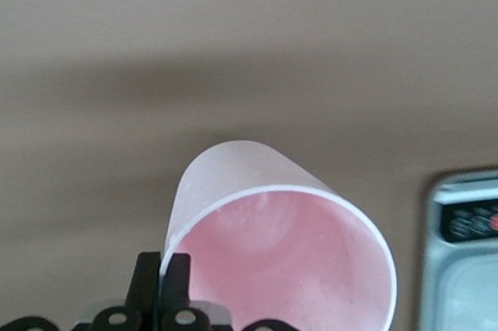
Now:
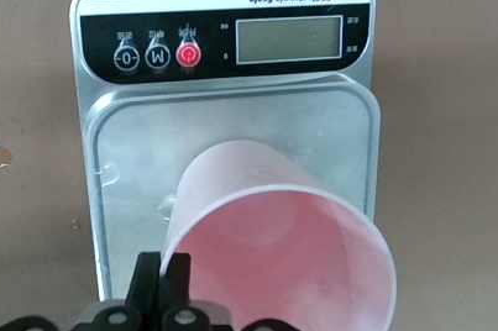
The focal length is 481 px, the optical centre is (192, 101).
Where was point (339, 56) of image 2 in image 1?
out of view
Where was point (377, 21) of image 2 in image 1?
out of view
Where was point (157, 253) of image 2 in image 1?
on the gripper
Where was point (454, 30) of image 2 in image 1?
out of view
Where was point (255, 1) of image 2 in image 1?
out of view
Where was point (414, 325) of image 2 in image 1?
out of view
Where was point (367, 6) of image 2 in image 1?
out of view
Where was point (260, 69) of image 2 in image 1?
out of view
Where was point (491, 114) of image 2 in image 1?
out of view
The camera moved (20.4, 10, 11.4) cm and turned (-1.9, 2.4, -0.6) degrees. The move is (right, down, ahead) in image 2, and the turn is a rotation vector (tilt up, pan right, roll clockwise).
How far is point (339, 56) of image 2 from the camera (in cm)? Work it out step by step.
Match in image 1: out of view, so can't triangulate
Depth ≈ 24.5 cm
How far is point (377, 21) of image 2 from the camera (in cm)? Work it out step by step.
Match in image 1: out of view, so can't triangulate
Depth ≈ 26.4 cm
